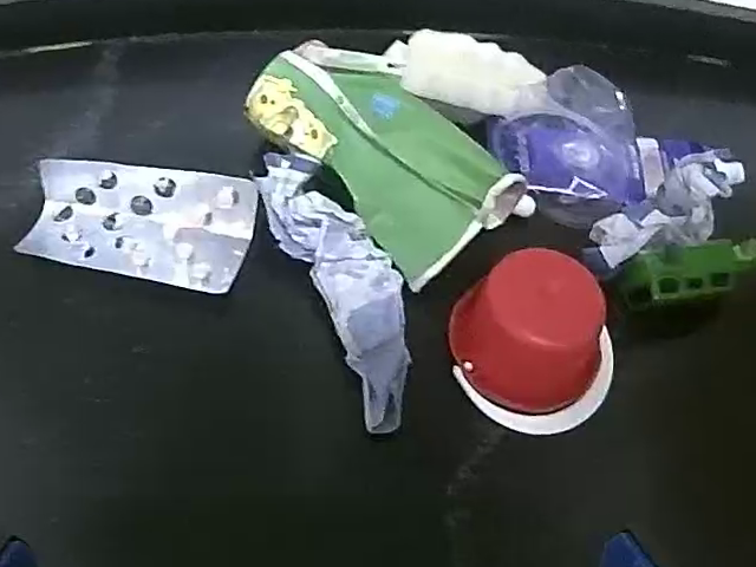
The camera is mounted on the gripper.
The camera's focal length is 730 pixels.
With image x growing to the right, if the target is the blister pack and the gripper is at the red cup, is the error (target x minus gripper x) negative or positive? -> Negative.
Which direction, left or right, would the red cup need to go to end up on the other side of the blister pack as seen by the camera? -> Left.
